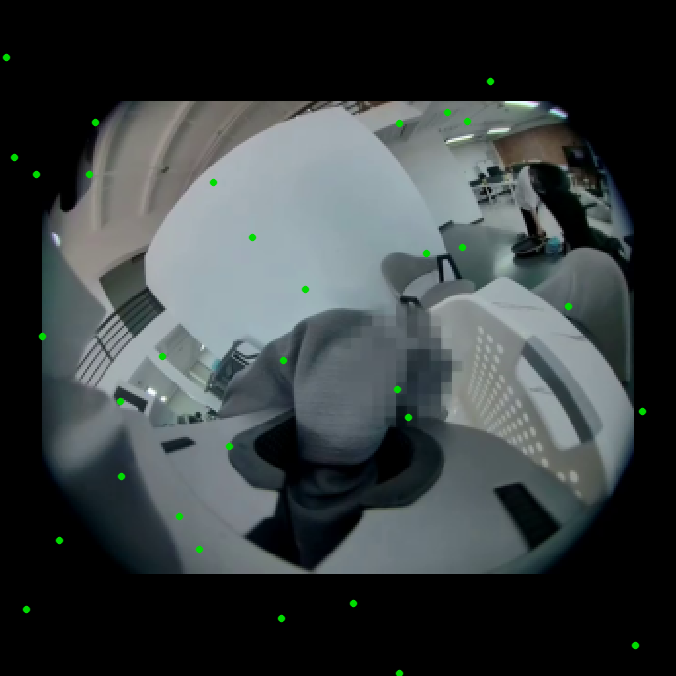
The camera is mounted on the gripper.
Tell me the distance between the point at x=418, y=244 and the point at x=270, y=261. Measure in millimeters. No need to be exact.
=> 1262mm
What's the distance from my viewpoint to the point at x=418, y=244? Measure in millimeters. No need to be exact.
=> 886mm
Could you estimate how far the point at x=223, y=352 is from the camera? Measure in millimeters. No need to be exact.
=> 2193mm
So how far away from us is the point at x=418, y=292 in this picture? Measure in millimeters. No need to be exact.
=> 1047mm
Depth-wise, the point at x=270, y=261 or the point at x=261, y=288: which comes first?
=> the point at x=270, y=261
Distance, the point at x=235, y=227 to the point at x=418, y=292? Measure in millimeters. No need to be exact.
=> 1733mm
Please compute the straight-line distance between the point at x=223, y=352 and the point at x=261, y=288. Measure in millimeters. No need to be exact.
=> 1832mm
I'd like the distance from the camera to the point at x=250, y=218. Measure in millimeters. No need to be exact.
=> 851mm
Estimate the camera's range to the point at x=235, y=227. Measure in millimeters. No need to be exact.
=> 899mm
